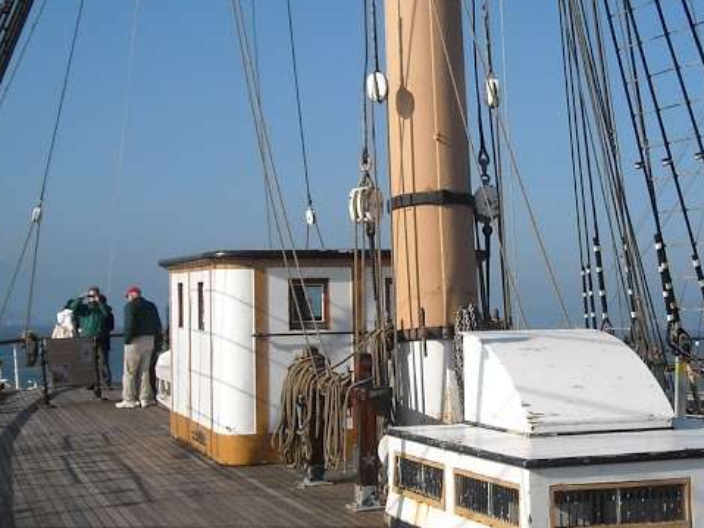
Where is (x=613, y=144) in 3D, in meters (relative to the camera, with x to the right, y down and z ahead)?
(2.58, -1.17, 11.30)

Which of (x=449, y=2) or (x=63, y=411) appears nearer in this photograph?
(x=449, y=2)

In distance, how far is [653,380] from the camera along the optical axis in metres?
8.53

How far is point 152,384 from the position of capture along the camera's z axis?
1995 cm

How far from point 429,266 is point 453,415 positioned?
1447 mm

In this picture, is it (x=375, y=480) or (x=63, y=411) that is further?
(x=63, y=411)

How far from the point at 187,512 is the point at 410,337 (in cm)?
237

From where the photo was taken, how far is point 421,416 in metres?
9.96

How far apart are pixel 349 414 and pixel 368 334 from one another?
2.58 feet

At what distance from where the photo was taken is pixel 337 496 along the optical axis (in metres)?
10.6

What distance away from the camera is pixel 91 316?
2151 cm

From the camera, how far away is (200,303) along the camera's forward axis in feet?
44.7

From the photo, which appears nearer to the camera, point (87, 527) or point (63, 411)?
point (87, 527)

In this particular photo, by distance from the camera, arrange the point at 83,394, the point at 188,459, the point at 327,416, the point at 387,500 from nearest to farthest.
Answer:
the point at 387,500 < the point at 327,416 < the point at 188,459 < the point at 83,394

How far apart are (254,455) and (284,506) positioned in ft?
7.95

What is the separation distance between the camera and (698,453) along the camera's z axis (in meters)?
7.18

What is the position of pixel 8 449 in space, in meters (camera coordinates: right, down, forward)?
(-4.16, 2.23, 14.68)

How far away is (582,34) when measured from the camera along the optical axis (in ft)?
38.9

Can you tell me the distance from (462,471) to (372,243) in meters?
3.46

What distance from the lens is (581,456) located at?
7.01m

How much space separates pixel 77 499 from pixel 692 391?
871 cm

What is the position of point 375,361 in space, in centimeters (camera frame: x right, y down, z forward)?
(22, 87, 1063)

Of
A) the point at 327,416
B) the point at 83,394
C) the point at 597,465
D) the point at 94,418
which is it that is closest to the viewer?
the point at 597,465
